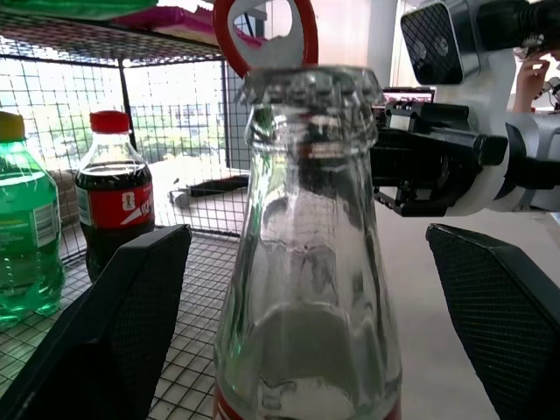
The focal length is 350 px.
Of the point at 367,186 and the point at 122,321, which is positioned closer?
the point at 122,321

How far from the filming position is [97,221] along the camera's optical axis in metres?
0.281

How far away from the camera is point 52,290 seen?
28.0cm

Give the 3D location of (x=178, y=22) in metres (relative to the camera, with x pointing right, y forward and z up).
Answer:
(-0.065, 0.217, 0.121)

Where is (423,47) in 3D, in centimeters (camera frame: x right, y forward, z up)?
(7.1, 16.8, 8.1)

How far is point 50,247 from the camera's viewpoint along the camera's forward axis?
0.265 metres

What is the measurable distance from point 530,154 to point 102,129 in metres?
0.297

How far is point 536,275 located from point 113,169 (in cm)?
28.8

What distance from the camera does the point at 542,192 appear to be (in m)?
0.196

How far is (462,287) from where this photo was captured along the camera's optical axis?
83mm

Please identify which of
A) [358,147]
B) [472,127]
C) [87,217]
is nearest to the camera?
[358,147]

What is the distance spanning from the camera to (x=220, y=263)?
14.11 inches

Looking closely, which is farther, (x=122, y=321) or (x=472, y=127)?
(x=472, y=127)

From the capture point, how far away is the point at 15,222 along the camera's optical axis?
235 millimetres

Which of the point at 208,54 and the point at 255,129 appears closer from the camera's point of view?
the point at 255,129

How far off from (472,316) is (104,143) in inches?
11.44

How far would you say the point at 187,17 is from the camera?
0.219 m

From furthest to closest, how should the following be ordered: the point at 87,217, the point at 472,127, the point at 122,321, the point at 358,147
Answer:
the point at 87,217 → the point at 472,127 → the point at 358,147 → the point at 122,321

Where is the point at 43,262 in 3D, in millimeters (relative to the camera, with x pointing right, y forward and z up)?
(-185, 265, -41)

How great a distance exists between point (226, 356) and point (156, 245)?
1.30 inches

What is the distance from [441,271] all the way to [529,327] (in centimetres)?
3.3

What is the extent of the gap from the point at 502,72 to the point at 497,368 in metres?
0.147

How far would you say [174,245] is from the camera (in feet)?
0.283
